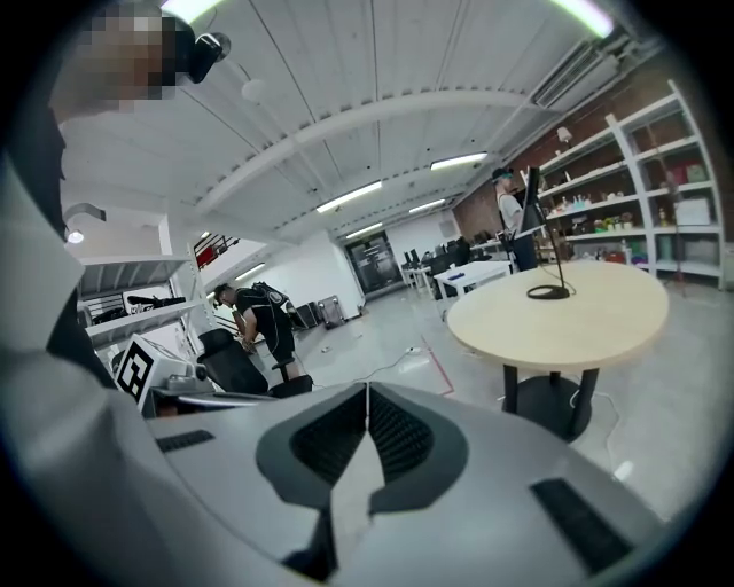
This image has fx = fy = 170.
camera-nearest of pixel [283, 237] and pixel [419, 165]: Pixel [419, 165].
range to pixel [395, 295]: 17 ft.
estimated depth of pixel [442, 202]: 15 ft.
